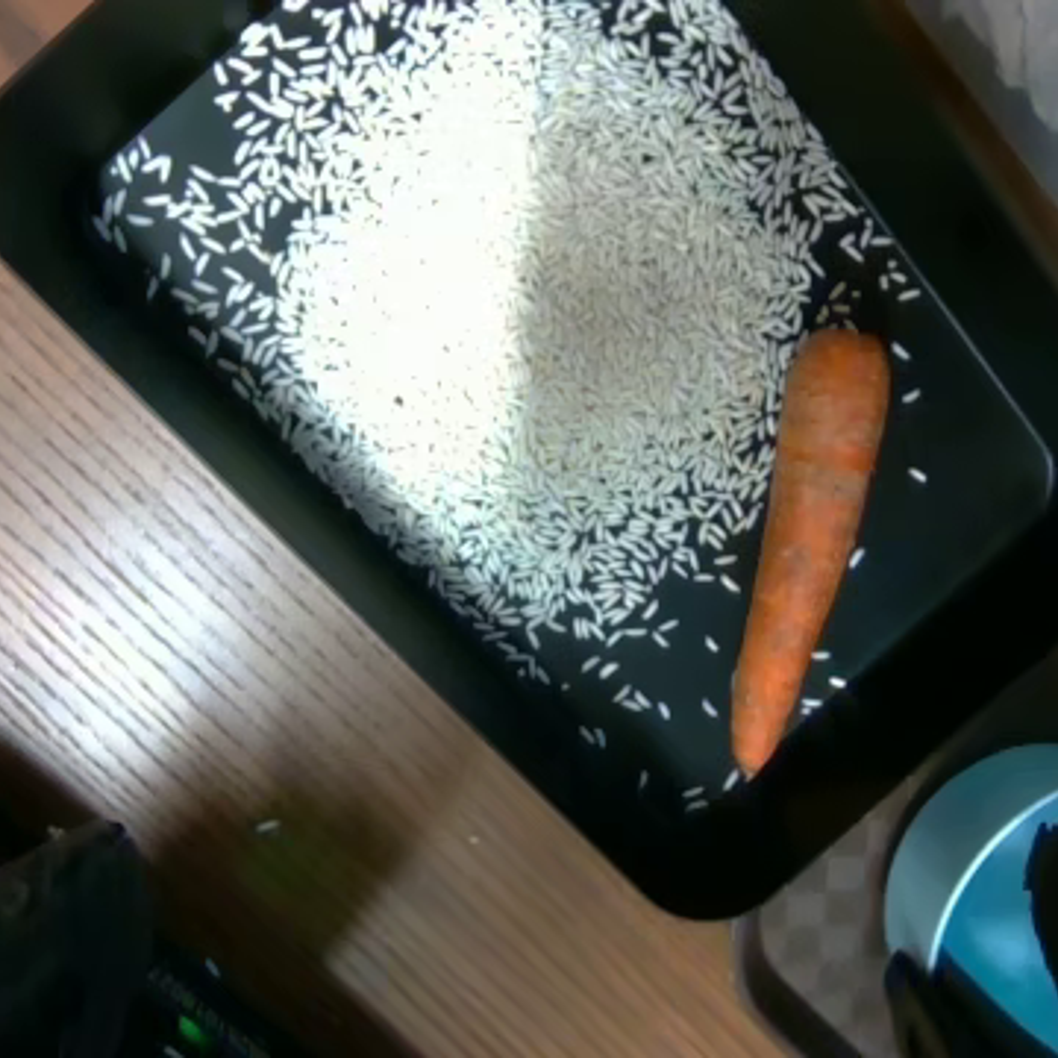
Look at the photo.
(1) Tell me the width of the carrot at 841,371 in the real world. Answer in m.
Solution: I'd estimate 0.02 m.
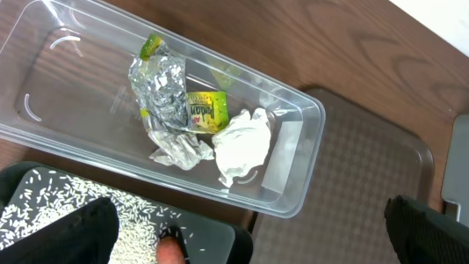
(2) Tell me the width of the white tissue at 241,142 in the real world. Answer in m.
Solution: I'd estimate 0.06 m.
